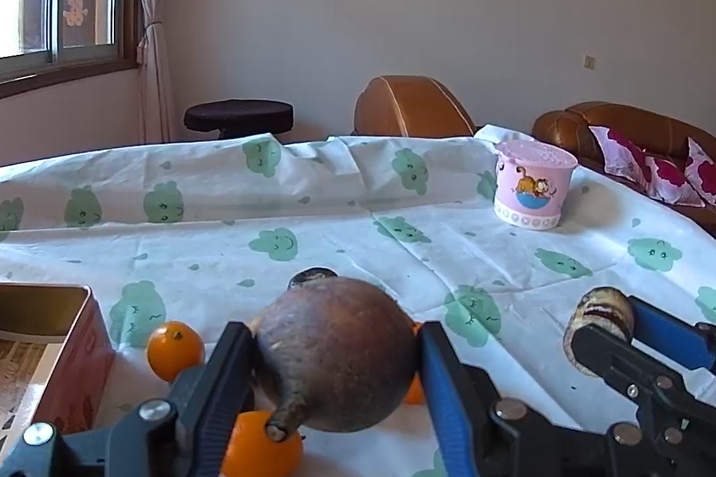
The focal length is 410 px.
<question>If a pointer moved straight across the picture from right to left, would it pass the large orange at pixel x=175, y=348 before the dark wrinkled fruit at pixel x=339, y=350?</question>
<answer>No</answer>
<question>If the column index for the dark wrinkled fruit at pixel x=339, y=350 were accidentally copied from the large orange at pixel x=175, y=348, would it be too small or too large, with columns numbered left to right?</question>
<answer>Too small</answer>
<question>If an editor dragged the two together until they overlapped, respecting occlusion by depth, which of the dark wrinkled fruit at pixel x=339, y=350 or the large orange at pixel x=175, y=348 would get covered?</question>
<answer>The large orange</answer>
